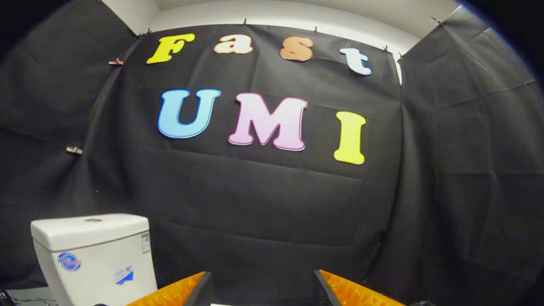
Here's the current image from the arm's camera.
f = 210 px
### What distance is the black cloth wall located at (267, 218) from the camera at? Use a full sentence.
Judging by eye, the black cloth wall located at (267, 218) is 890 mm from the camera.

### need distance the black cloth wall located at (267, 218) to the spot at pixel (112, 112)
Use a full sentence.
Between the black cloth wall located at (267, 218) and the spot at pixel (112, 112), the distance is 1196 mm.

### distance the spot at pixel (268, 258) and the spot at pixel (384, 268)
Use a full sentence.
As the crow flies, the spot at pixel (268, 258) to the spot at pixel (384, 268) is 632 mm.

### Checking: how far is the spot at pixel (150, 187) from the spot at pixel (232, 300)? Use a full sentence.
The spot at pixel (232, 300) lies at a distance from the spot at pixel (150, 187) of about 821 mm.

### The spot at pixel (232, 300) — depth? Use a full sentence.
The camera depth at the spot at pixel (232, 300) is 792 mm.

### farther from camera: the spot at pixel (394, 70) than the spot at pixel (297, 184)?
yes

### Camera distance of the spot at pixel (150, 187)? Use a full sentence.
The estimated depth of the spot at pixel (150, 187) from the camera is 895 mm.

